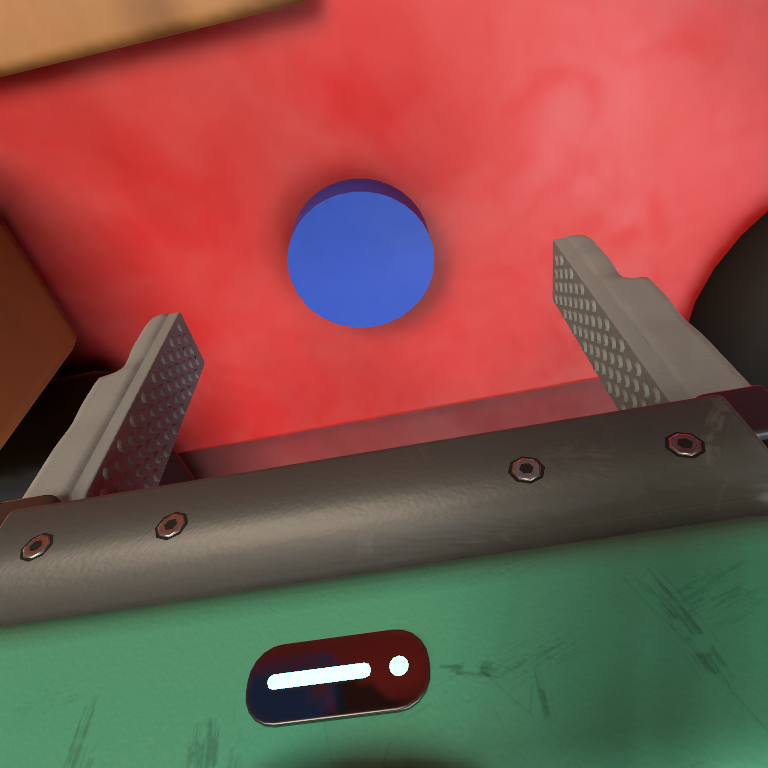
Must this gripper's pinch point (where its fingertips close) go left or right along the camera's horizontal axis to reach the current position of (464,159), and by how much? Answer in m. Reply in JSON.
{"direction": "right", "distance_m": 0.034}

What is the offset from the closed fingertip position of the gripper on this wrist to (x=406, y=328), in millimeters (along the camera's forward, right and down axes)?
(69, 15, 0)

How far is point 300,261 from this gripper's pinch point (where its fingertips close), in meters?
0.05

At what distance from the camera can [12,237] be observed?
19.4 centimetres

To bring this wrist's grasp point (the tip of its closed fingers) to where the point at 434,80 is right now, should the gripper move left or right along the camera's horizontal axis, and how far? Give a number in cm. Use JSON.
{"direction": "right", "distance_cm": 2.1}

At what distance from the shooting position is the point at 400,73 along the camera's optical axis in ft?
0.57

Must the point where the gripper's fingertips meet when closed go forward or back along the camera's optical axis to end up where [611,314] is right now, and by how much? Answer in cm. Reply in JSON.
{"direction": "back", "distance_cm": 4.4}

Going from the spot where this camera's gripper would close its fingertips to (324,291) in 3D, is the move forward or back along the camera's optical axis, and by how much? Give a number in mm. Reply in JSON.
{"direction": "forward", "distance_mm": 41}

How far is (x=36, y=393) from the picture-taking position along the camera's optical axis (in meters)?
0.19

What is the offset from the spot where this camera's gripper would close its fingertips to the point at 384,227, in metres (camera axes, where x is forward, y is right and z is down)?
(0.026, 0.005, -0.031)

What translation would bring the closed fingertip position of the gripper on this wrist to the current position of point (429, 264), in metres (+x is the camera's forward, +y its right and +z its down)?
(0.036, 0.022, -0.020)

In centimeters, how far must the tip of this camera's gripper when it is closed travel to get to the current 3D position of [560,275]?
5.6

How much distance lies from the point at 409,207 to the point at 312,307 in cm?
5.3

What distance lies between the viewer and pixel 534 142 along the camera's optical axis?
188 mm

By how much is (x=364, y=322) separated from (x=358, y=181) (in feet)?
0.17

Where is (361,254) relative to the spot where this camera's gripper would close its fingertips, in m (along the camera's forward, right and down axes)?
(0.032, -0.003, -0.023)

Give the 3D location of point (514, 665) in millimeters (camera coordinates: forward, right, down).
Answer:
(52, 13, 28)

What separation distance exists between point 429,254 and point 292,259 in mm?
50

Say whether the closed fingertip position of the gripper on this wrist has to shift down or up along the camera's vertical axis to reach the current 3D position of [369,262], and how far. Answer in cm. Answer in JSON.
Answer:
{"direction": "up", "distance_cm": 2.1}

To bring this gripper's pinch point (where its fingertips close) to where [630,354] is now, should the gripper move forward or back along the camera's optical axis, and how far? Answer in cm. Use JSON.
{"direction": "back", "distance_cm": 5.4}
